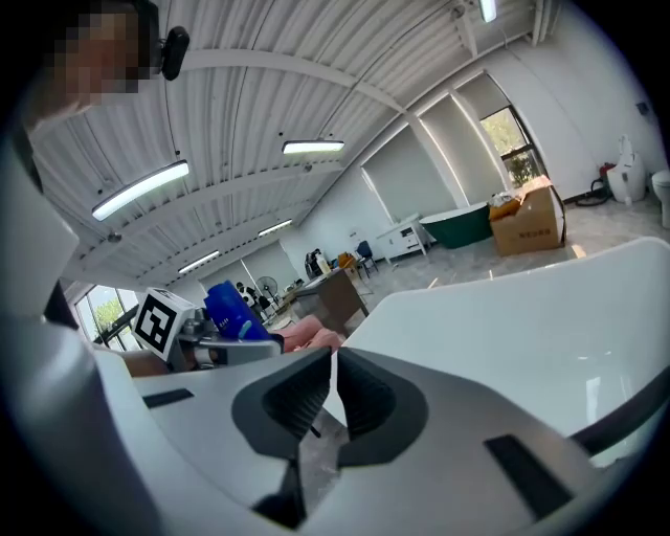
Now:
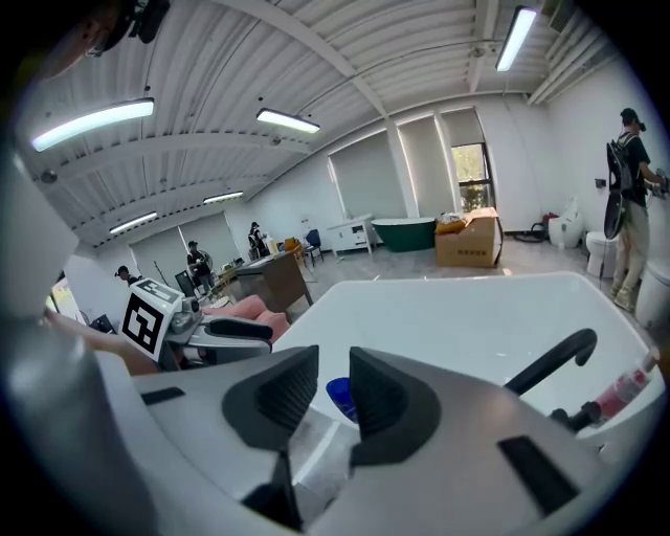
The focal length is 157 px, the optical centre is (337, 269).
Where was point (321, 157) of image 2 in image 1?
[355, 170]
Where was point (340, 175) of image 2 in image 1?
[377, 182]
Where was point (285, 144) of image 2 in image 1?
[317, 168]
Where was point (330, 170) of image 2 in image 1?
[366, 179]
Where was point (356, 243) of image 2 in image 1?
[408, 247]
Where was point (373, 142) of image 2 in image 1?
[400, 141]
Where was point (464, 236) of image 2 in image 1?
[521, 216]
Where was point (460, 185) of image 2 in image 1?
[503, 159]
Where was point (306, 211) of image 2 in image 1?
[353, 225]
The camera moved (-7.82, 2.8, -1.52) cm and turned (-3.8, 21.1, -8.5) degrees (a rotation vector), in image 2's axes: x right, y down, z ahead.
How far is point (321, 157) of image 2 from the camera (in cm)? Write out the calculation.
Match in image 1: (355, 170)
Lens distortion: too large to triangulate
Estimated depth ≈ 349.8 cm
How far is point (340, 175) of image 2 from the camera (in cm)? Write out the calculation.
Match in image 1: (377, 182)
Lens distortion: too large to triangulate
Estimated depth ≈ 359.0 cm
